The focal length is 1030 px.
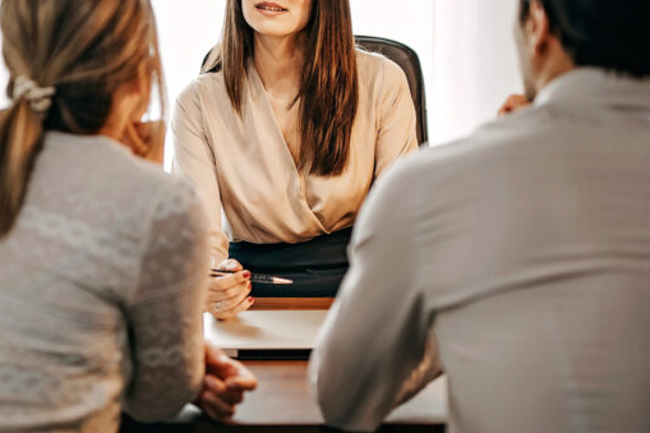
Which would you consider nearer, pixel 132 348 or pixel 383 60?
pixel 132 348

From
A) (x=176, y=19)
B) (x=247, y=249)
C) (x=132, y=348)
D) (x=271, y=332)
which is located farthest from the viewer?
(x=176, y=19)

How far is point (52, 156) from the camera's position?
3.63 ft

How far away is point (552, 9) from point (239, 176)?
1.48 meters

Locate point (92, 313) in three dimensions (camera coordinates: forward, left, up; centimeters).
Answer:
(108, 25, -10)

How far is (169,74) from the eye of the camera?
10.9 feet

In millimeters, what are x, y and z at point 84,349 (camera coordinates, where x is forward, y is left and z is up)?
(1085, 255, -142)

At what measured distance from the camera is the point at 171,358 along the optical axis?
1.19 metres

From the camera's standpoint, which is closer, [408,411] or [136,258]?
[136,258]

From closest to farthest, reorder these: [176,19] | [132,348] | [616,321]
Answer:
[616,321] → [132,348] → [176,19]

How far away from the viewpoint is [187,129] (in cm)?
245

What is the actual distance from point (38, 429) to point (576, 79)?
2.11 feet

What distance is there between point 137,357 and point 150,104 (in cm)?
31

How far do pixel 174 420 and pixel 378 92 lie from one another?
139 cm

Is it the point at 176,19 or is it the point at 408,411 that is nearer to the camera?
the point at 408,411

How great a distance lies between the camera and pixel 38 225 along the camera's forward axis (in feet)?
3.49

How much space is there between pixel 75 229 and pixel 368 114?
4.98 ft

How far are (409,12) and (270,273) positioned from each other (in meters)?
1.36

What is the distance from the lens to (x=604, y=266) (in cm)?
96

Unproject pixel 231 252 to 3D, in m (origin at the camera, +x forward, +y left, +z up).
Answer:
(2.48, 0.22, -0.09)

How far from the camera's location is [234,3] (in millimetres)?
2471

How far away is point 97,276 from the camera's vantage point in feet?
3.52

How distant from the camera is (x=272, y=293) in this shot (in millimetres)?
2061
